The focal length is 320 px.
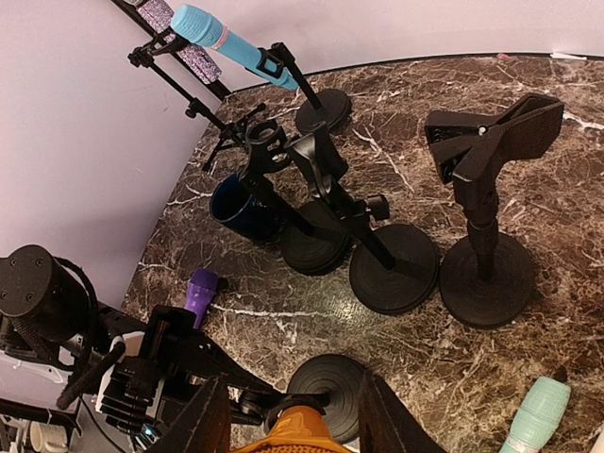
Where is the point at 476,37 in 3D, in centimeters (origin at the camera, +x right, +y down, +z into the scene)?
(31.4, -32.6, 42.8)

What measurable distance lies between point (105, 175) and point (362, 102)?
59.0 centimetres

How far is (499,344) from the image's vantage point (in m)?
0.270

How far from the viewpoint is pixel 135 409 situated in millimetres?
132

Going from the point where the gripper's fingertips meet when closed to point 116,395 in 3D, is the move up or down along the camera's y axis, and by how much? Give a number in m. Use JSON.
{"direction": "down", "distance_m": 0.033}

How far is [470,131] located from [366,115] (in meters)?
0.402

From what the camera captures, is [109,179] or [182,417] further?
[109,179]

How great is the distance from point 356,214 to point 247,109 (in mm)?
576

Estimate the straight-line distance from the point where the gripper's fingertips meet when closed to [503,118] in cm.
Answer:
15.2

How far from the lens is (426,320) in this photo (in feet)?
1.075

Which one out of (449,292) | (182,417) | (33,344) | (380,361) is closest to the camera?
(182,417)

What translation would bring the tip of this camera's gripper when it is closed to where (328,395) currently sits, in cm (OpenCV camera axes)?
(4.0, 14.0, 24.0)

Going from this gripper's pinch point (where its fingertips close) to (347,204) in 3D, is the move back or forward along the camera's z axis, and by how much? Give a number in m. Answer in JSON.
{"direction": "forward", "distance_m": 0.158}

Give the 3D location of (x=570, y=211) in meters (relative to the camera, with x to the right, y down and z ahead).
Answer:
(0.315, -0.017, 0.274)

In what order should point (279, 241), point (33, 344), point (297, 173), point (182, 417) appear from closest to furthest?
point (182, 417) → point (33, 344) → point (279, 241) → point (297, 173)

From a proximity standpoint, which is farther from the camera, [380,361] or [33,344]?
[380,361]

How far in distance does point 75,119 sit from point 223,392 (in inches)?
29.39

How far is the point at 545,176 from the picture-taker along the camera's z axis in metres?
0.307

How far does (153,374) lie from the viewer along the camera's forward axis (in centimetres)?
15.7

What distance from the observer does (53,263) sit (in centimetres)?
17.8

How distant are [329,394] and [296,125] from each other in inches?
17.84

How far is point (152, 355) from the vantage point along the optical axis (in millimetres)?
205

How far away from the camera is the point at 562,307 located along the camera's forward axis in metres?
0.245

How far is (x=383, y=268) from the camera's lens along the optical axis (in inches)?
14.40

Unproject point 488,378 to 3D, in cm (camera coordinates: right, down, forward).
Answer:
(19.7, 15.3, 26.1)

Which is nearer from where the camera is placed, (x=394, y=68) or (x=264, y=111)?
(x=394, y=68)

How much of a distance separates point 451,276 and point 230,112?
0.664 meters
